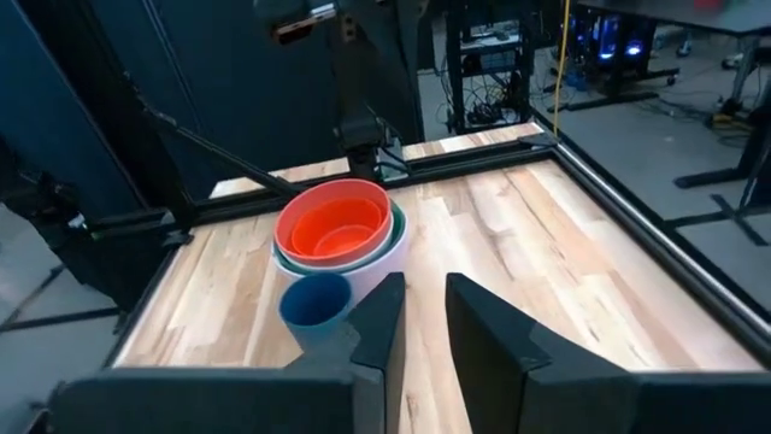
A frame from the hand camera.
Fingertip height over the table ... 30.9 centimetres.
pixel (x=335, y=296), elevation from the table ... 8.2 centimetres.
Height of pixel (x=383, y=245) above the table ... 9.8 centimetres.
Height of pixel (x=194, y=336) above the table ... 0.0 centimetres.
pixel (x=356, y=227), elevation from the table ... 6.8 centimetres.
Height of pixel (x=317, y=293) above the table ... 8.8 centimetres.
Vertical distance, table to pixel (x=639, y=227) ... 1.6 centimetres.
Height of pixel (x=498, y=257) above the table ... 0.0 centimetres.
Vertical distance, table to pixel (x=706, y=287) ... 1.7 centimetres.
